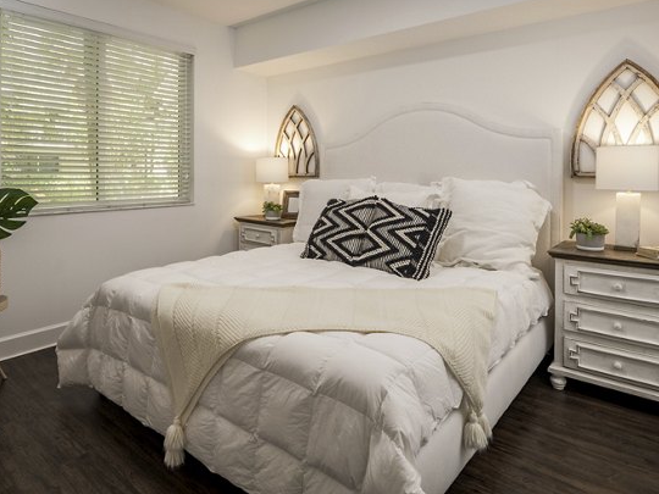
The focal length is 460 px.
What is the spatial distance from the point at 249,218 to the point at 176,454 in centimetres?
263

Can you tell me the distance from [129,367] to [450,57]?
285 centimetres

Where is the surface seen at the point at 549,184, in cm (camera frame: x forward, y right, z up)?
(287, 138, 39)

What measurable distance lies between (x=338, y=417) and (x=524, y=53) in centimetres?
269

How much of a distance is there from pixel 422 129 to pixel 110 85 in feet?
7.60

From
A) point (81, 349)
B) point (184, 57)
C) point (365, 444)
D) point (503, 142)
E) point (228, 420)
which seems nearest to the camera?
point (365, 444)

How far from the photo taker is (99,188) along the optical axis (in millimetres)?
3447

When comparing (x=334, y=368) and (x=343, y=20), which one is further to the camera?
(x=343, y=20)

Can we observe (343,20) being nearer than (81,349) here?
No

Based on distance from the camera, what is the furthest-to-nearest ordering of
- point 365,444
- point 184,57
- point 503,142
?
point 184,57 > point 503,142 > point 365,444

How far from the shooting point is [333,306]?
71.4 inches

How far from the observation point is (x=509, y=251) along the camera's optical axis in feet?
8.54

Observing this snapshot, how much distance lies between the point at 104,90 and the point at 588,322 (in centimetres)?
351

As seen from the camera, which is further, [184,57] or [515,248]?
[184,57]

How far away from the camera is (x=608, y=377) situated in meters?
2.37

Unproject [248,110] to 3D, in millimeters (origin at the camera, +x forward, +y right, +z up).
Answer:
(4401, -766, 1293)

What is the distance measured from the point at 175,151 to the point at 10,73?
123cm

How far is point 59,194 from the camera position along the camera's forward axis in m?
3.23

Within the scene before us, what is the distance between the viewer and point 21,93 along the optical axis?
300 centimetres

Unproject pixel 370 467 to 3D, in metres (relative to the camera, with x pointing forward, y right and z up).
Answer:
(1.27, 0.11, -0.60)

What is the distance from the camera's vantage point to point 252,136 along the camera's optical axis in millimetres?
4454

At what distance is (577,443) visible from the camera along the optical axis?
2.02 metres

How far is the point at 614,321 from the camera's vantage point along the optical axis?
7.64ft
